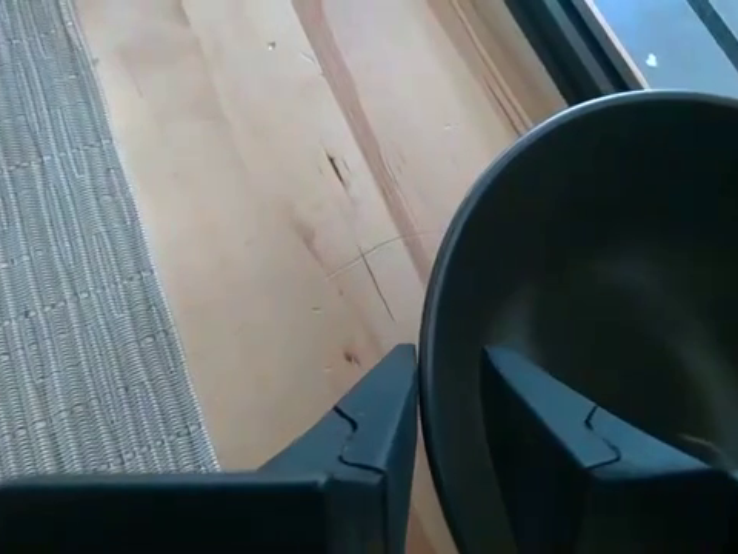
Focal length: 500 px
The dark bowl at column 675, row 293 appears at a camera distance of 14 centimetres.
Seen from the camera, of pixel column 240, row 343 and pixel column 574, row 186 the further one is pixel column 240, row 343.
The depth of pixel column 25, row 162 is 18 centimetres.
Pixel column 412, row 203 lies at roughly 19 centimetres from the camera.
